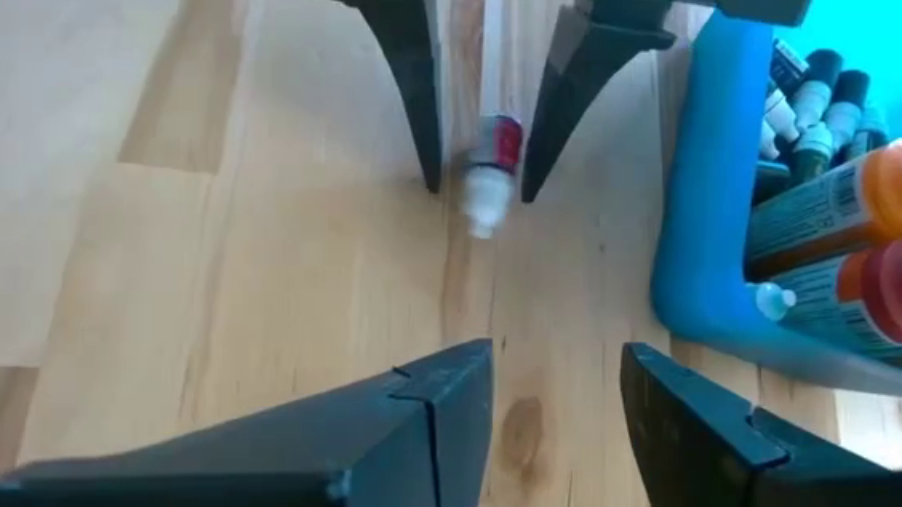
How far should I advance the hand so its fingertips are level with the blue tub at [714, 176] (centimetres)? 10.0
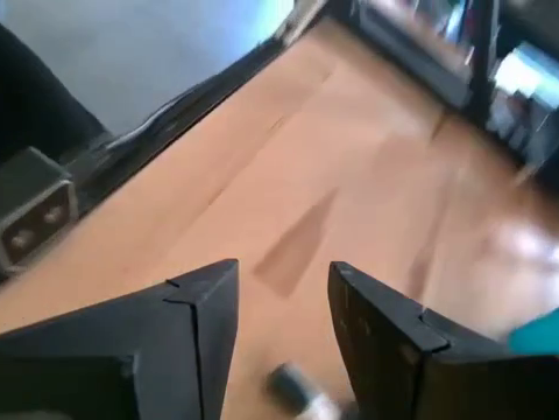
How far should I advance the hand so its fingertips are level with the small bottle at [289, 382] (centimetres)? 6.8
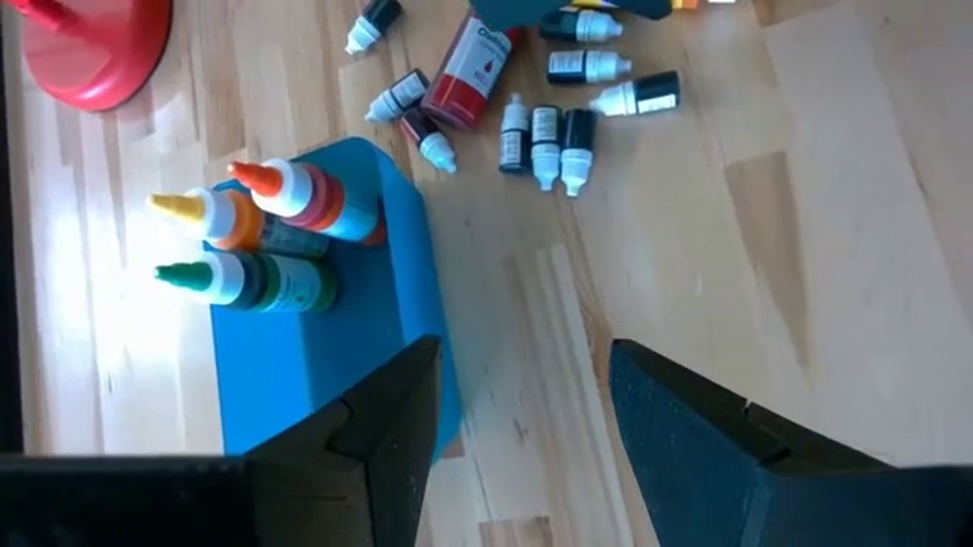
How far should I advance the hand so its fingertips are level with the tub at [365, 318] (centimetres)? 20.7
